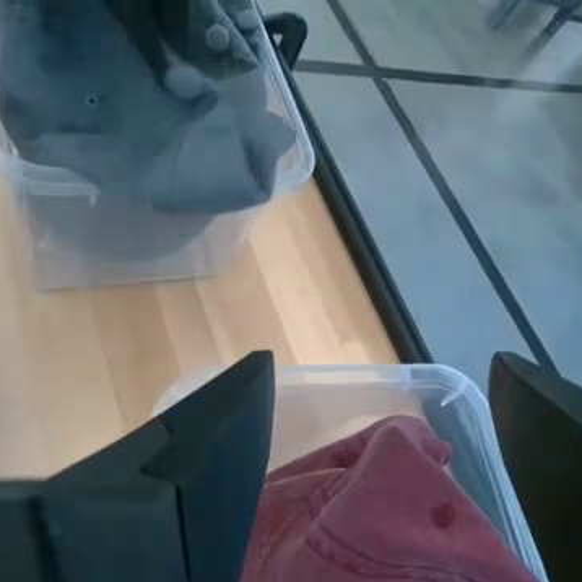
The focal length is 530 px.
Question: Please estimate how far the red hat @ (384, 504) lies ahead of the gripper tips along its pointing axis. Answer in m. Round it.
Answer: 0.07 m.

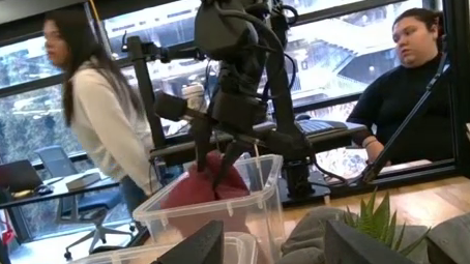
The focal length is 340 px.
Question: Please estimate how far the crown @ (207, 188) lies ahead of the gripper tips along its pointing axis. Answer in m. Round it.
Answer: 0.34 m.

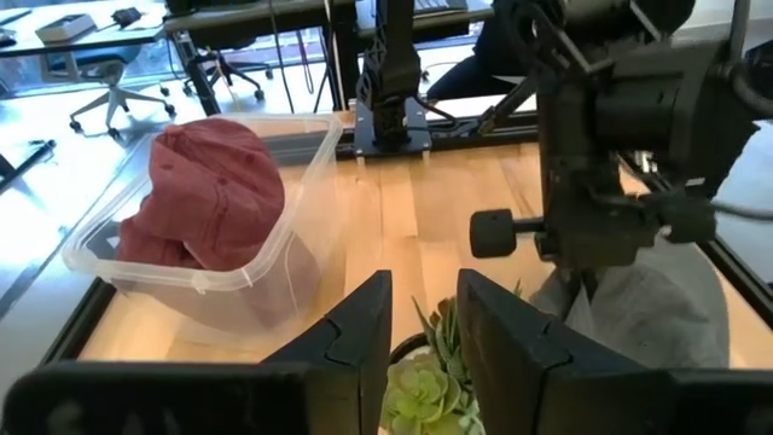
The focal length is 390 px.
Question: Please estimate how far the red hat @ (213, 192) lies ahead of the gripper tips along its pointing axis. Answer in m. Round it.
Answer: 0.23 m.

